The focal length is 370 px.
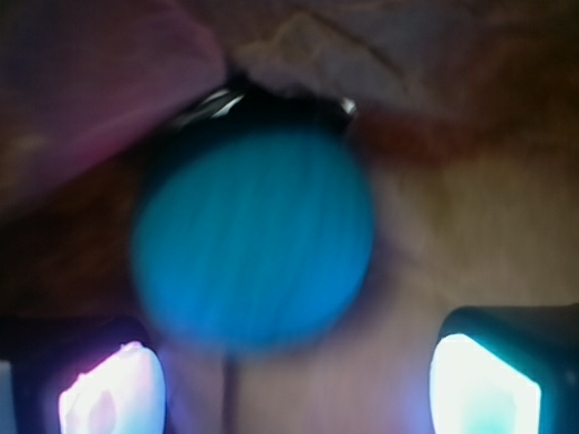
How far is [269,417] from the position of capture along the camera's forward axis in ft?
0.210

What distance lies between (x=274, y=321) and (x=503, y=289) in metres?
0.045

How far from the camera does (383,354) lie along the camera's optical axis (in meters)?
0.067

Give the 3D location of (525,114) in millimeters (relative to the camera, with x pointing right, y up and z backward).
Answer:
(39, 17, -59)

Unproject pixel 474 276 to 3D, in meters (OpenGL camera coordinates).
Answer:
(0.037, -0.012, -0.071)

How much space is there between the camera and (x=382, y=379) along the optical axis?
0.065m

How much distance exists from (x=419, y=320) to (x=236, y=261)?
3.7 cm

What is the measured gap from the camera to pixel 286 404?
2.55 inches

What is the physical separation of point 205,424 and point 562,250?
0.244ft

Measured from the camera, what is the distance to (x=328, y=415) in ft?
0.205

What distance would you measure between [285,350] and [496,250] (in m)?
0.046

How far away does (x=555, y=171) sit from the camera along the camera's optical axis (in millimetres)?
65

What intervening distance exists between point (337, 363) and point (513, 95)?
5.5 cm

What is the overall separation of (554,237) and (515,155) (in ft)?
0.058

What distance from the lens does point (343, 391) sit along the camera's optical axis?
2.54 inches

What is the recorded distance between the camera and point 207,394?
0.218 ft

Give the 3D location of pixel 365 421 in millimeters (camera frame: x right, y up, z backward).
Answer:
(13, -35, -61)

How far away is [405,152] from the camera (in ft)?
0.248
